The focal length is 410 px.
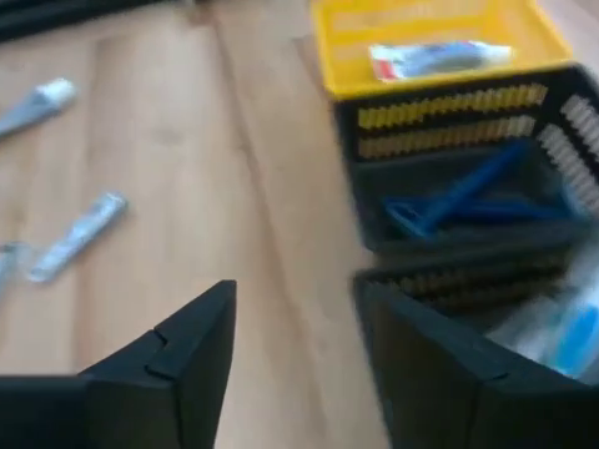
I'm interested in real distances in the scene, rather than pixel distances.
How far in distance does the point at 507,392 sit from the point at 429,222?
0.198 meters

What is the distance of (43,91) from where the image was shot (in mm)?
348

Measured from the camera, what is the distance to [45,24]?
438mm

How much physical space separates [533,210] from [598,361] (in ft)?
0.350

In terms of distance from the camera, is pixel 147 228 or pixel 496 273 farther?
pixel 147 228

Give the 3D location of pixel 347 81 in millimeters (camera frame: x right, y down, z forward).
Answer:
(39, -118, 341)

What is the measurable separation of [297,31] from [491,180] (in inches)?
9.37

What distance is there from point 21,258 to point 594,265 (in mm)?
340

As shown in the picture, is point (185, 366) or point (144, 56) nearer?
point (185, 366)

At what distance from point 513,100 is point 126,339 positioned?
0.942 feet

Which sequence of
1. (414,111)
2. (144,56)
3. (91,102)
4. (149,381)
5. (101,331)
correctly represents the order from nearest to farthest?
1. (149,381)
2. (101,331)
3. (414,111)
4. (91,102)
5. (144,56)

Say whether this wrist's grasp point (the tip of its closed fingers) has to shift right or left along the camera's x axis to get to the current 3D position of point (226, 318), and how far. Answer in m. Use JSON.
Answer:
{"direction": "left", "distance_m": 0.019}

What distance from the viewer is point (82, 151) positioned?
1.085 feet

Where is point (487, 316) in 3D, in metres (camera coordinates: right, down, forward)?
(0.101, 0.050, 0.227)

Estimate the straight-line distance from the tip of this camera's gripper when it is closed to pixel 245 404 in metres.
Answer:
0.134

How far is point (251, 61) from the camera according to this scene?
1.239 ft

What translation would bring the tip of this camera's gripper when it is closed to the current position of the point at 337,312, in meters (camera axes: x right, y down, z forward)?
(0.019, 0.032, 0.130)

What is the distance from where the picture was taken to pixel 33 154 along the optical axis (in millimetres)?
334

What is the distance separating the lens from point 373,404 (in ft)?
0.691

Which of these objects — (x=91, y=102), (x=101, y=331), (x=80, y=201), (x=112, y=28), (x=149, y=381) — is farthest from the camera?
(x=112, y=28)

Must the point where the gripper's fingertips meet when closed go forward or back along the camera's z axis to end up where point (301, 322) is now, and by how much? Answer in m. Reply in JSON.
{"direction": "forward", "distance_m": 0.128}

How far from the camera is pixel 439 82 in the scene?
0.849ft

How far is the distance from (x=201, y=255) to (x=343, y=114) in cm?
13.1

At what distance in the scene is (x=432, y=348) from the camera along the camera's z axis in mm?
72

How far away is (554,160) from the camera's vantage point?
0.274 m

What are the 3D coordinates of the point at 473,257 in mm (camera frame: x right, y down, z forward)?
(80, 15, 194)

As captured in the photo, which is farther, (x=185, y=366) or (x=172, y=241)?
(x=172, y=241)
